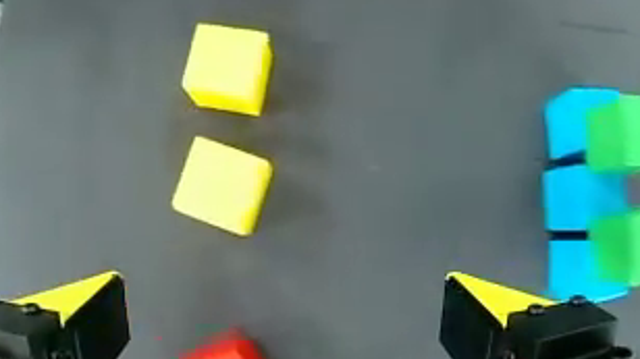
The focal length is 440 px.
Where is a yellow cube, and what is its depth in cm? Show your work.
Pixel: (225, 181)
Edge pixels: (181, 171), (263, 201)
Apparent span = √((263 - 181)² + (201 - 171)²) = 87 px
Physical span ≈ 3.4 cm
Depth = focal length · physical span / apparent span = 440 · 3.4 / 87 = 17.2 cm
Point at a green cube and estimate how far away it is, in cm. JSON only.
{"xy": [634, 245], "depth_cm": 13.1}
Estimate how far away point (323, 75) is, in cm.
20.6
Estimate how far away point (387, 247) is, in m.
0.188
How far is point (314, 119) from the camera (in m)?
0.202
